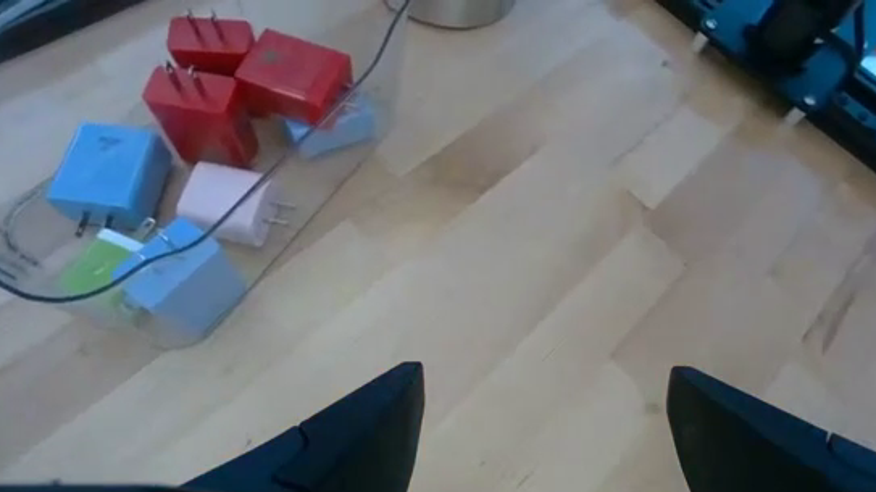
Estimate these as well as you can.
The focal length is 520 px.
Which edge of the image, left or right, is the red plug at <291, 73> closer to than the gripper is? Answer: left
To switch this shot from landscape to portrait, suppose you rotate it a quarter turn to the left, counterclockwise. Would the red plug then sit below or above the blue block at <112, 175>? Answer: above
